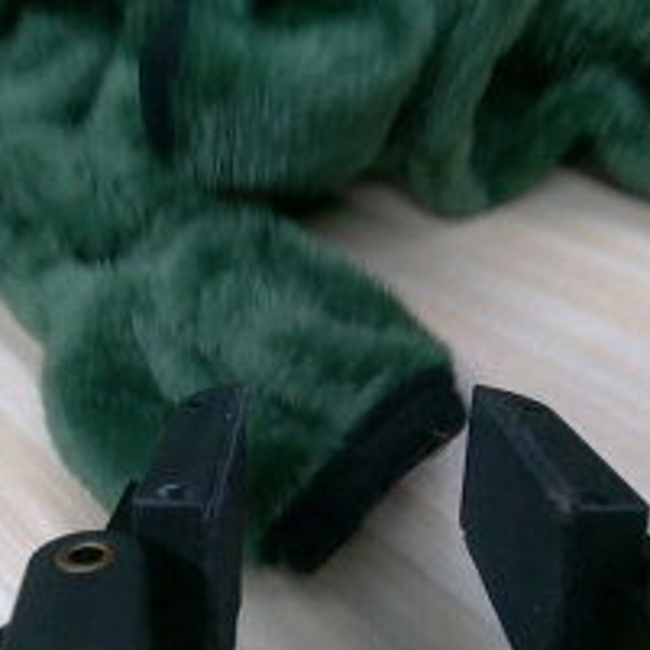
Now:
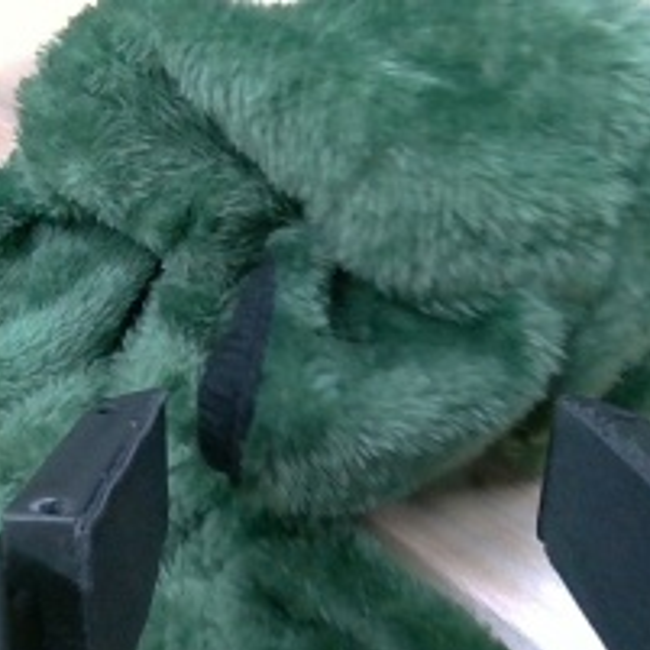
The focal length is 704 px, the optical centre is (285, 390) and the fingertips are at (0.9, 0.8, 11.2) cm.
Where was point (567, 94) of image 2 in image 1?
out of view
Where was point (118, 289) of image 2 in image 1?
[88, 60]
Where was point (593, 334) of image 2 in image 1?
[462, 22]
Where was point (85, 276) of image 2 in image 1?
[62, 51]
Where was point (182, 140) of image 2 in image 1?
out of view
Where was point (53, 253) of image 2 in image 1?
[35, 34]
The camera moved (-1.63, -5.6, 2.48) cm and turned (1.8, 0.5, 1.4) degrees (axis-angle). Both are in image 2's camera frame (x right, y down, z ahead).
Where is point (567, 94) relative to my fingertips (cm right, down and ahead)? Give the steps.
Same point in image 1: out of view, so can't triangulate
Depth by eye ≈ 11.2 cm
Right of the camera = (x - centre x) · depth / focal length = (567 - 285) · 11.2 / 704 = 4.5 cm
Down from the camera = (y - centre y) · depth / focal length = (94 - 390) · 11.2 / 704 = -4.7 cm
From the fingertips = (right, down, depth) - fingertips = (4.5, -4.7, 11.2) - (0.9, 0.8, 11.2) = (3.6, -5.5, 0.0) cm
Between the fingers? no
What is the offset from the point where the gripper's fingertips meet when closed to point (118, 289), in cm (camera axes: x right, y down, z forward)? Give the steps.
Same point in image 1: (88, 60)
Lens distortion: small
With the camera's turn undone = (88, 60) rotated by (-1.8, -0.5, -1.4) degrees = (77, 91)
Disparity in y = 91 - 289 = -198 px
Pixels from centre = 91 - 390 = -299 px
Depth = (focal length · move down - pixels from centre · move ahead) / disparity = (704 · (-5.6) - (-299) · 2.48) / (-198) = (-3942.4 - (-741.52)) / (-198) = -3200.88 / (-198) = 16.2 cm
Right of the camera = (x - centre x) · depth / focal length = (118 - 285) · 16.2 / 704 = -3.8 cm
Down from the camera = (y - centre y) · depth / focal length = (289 - 390) · 16.2 / 704 = -2.3 cm
From the fingertips = (right, down, depth) - fingertips = (-3.8, -2.3, 16.2) - (0.9, 0.8, 11.2) = (-4.7, -3.1, 5.0) cm
Between the fingers? no
